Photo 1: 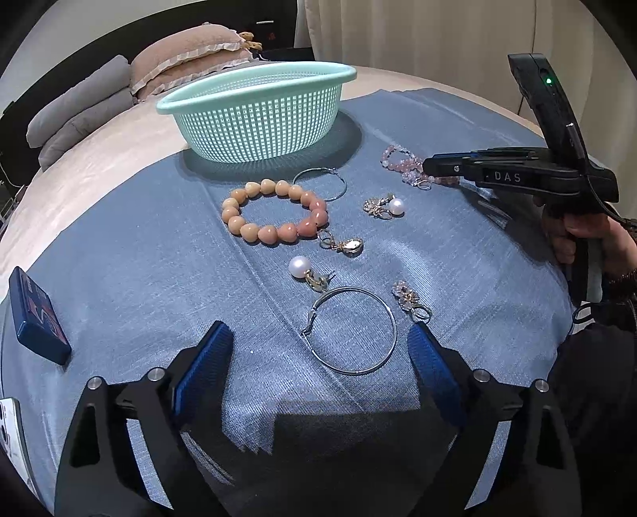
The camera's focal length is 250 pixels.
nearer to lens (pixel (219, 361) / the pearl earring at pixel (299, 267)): pixel (219, 361)
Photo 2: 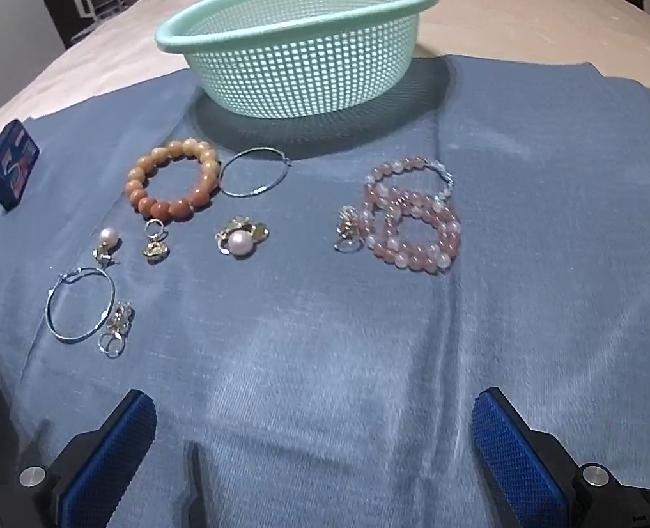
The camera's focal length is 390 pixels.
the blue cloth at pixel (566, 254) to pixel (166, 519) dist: 0.20 metres
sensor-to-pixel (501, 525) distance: 0.10 metres
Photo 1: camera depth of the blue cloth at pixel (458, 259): 0.14 metres
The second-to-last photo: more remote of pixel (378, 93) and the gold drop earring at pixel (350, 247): pixel (378, 93)
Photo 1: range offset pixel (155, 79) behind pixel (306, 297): 0.65 metres
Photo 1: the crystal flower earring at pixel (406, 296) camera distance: 0.12 metres
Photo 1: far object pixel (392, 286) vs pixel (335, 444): pixel (392, 286)
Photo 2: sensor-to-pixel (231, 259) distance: 0.18 metres
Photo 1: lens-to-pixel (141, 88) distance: 0.75 metres
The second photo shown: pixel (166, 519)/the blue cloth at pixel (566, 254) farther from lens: the blue cloth at pixel (566, 254)
